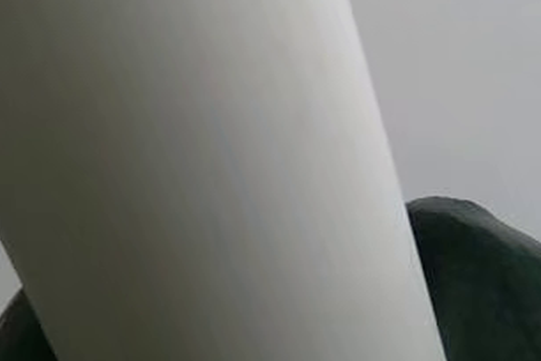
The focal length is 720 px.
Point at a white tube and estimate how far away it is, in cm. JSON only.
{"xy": [278, 317], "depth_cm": 5.6}
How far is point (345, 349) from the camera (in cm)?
5.8
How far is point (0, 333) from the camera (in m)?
0.070
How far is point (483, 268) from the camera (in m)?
0.068
